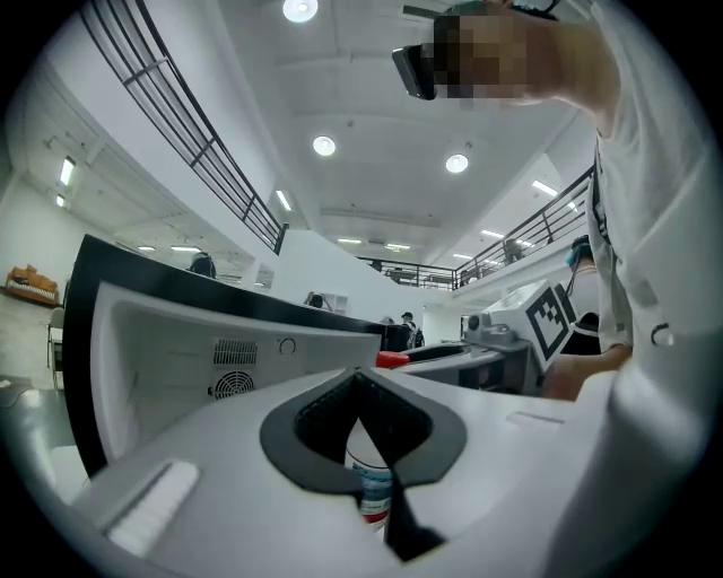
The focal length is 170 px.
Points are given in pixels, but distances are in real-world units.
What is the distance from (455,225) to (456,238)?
0.73 metres

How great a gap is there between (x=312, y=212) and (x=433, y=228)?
194.00 inches

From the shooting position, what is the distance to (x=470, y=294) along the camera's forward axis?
4708 mm

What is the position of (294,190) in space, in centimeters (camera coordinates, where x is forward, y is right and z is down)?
(483.0, -196.9, -295.5)

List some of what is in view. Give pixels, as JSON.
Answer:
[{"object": "blue-labelled bottle", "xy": [369, 482]}]

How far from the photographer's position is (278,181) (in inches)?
175.51

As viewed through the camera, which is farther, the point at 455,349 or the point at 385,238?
the point at 385,238

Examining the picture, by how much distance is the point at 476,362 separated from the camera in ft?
0.39

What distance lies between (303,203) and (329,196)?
0.98 m

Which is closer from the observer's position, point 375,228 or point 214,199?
point 214,199

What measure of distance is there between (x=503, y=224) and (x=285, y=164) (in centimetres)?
781.9

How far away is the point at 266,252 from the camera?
3975mm

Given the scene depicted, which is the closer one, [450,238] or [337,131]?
[337,131]

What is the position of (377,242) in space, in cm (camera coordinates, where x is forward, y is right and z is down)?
(810.9, 104.2, -200.5)

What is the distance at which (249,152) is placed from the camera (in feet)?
9.21

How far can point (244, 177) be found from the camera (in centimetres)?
280.3

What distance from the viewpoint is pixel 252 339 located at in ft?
1.03

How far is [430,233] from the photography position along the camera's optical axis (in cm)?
669.1
